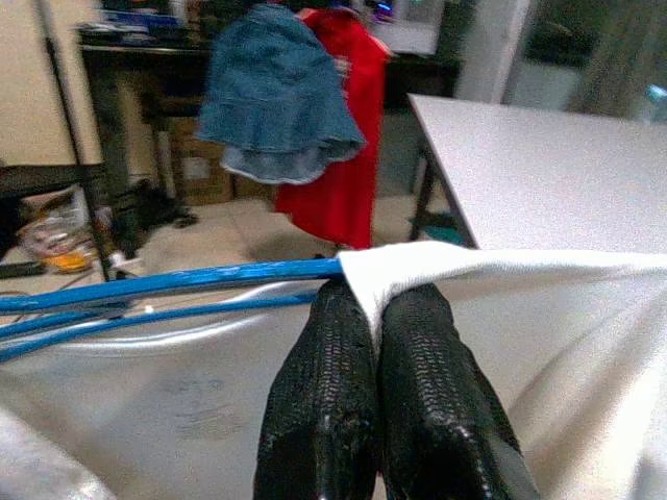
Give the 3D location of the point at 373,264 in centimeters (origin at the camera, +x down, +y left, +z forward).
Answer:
(0.3, -0.8, 8.4)

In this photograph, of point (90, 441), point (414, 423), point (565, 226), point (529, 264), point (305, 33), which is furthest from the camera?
point (305, 33)

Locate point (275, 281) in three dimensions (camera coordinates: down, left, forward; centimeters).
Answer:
(0.7, 1.3, 8.9)

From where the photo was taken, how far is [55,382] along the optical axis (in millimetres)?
120

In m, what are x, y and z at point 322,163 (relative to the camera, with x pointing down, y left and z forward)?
(-0.202, 0.029, 1.005)

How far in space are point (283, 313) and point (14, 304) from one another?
0.059m

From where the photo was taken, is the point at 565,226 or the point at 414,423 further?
the point at 565,226

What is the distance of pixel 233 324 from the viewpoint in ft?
0.346

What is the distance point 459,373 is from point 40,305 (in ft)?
0.282

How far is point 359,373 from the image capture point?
0.206 ft

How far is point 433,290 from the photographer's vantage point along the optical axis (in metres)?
0.080

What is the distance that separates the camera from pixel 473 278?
0.318 ft

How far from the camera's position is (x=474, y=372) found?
0.065 m

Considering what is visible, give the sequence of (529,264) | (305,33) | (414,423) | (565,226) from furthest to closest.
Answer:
(305,33)
(565,226)
(529,264)
(414,423)

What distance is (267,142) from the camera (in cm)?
99.7

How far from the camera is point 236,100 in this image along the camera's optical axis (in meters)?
1.019

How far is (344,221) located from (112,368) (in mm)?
974

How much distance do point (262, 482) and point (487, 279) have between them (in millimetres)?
69

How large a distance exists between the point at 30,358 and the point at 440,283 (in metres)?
0.112

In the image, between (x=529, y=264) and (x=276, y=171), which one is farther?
(x=276, y=171)

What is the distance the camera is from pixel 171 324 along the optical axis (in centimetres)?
10.8

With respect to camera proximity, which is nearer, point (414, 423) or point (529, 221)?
point (414, 423)

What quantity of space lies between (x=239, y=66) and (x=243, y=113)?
11.2 cm
